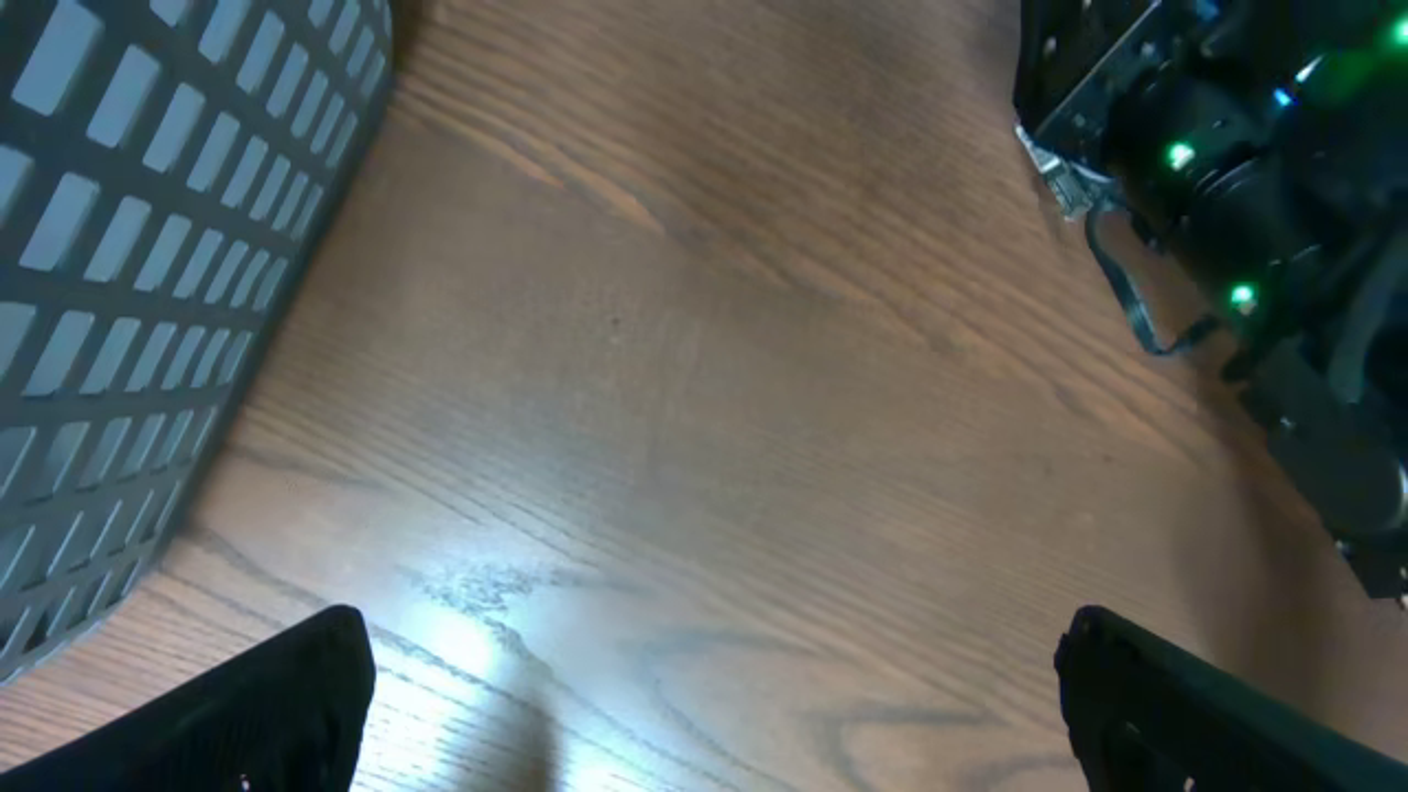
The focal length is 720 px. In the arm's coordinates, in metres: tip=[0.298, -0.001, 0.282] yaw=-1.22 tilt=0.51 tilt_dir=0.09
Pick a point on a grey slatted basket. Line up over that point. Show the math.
Grey slatted basket: at (192, 108)
Where the gripper would land: (627, 478)
Offset right in the image ≈ -0.139 m
Offset up in the image ≈ 0.123 m
Image right, in the arm's axes = (cos(yaw), sin(yaw)) = (cos(-1.22), sin(-1.22)) = (0.344, -0.939)
Image up, in the arm's axes = (-sin(yaw), cos(yaw)) = (0.939, 0.344)
Move = offset right × image right + offset up × image up = -0.139 × (0.344, -0.939) + 0.123 × (0.939, 0.344) = (0.068, 0.173) m
Goal = tip + move = (0.298, -0.001) + (0.068, 0.173) = (0.366, 0.172) m
Length of the move = √(0.068² + 0.173²) = 0.186 m
Lined up before moving (within 0.02 m)? 0.186 ≥ 0.02, so no
